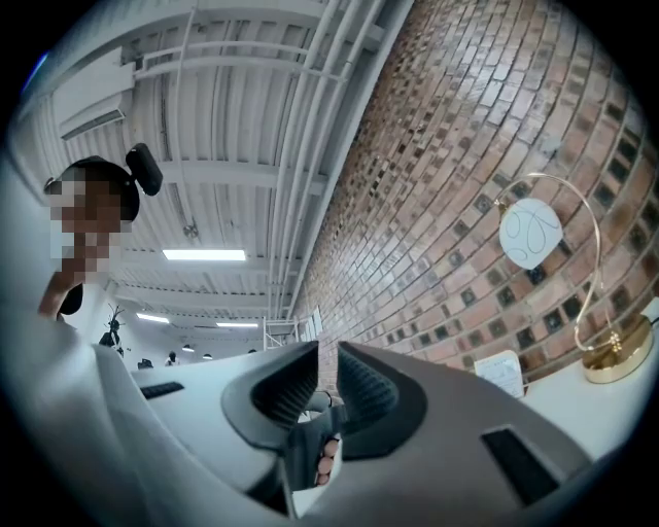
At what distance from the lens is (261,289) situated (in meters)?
3.82

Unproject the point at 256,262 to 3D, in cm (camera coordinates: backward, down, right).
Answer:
(-278.9, 2.5, -137.3)

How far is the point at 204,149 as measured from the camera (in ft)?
4.11

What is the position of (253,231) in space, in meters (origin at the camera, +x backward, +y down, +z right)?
(-2.341, -0.495, -1.219)

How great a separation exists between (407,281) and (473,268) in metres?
0.27

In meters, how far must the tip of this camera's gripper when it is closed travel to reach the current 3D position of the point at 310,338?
2.12

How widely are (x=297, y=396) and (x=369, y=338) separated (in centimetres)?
86.1

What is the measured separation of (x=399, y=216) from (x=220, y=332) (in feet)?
21.46

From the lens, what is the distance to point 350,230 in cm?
110.4

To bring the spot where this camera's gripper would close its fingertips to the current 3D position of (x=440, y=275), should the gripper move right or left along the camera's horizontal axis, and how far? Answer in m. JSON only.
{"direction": "right", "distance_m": 0.390}

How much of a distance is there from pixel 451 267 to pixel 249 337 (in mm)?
6351

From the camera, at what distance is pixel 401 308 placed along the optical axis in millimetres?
629

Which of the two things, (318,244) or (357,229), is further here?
(318,244)

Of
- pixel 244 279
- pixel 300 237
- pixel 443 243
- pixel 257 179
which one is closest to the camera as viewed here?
pixel 443 243

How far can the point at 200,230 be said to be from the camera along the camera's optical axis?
6.676 feet

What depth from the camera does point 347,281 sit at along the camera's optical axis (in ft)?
3.65

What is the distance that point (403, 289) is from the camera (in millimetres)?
627

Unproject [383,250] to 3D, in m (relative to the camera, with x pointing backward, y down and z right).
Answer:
(-0.764, -0.056, 0.276)

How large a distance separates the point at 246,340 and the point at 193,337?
2.20 m

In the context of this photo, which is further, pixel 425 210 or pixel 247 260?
pixel 247 260

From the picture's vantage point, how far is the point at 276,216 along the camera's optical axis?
1747 millimetres

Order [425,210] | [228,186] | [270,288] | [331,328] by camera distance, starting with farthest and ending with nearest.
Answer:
[270,288], [228,186], [331,328], [425,210]

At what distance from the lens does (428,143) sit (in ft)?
1.57

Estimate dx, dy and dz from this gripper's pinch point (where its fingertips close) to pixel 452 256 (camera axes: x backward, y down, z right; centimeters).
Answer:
(-32.3, -6.9, 40.9)

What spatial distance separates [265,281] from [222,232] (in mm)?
1670

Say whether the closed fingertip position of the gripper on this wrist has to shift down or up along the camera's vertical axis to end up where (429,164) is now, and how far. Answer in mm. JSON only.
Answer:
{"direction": "up", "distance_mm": 437}

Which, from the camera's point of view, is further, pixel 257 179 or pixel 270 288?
pixel 270 288
